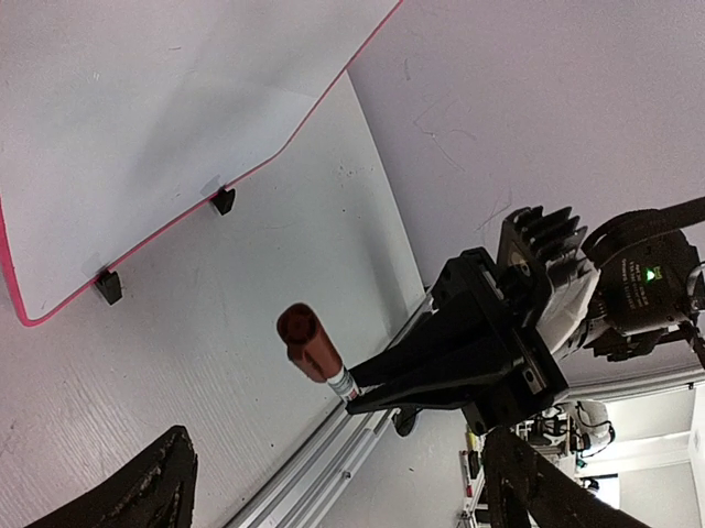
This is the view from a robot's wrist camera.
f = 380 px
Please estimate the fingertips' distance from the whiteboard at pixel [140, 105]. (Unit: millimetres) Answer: 158 millimetres in a straight line.
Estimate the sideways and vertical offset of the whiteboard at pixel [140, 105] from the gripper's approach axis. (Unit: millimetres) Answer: Shift 91 millimetres to the left and 88 millimetres up.
